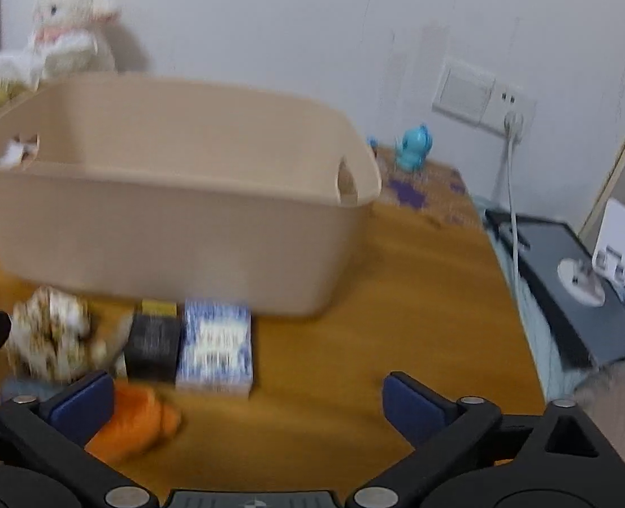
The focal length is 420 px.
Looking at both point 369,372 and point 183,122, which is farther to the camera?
point 183,122

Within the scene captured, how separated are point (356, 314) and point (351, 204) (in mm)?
128

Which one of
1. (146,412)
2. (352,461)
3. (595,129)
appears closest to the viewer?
(146,412)

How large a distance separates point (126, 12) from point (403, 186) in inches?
20.54

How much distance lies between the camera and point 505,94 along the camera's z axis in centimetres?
61.5

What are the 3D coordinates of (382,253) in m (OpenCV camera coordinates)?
(0.073, -0.001, 0.437)

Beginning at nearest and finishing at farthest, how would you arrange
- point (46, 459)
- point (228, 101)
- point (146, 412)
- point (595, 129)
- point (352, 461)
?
point (46, 459) < point (146, 412) < point (352, 461) < point (228, 101) < point (595, 129)

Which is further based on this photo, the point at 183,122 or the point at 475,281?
the point at 475,281

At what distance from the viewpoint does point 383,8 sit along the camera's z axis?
560 mm

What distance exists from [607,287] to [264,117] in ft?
1.990

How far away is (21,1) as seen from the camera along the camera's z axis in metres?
0.532

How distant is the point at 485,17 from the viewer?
548 millimetres

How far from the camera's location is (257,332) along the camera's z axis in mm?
314

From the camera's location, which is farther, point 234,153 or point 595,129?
point 595,129

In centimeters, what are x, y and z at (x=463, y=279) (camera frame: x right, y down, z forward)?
(16.4, 2.6, 43.8)

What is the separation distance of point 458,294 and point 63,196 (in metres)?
0.363

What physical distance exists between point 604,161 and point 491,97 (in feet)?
0.922

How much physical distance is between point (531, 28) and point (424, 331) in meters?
0.537

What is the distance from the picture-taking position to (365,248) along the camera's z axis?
0.437 m

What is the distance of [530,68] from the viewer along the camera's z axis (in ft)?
1.922

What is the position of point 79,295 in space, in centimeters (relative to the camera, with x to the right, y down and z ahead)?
(-18.0, 3.1, 29.3)

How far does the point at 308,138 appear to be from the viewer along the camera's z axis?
424 millimetres

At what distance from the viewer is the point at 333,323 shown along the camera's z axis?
34.0cm
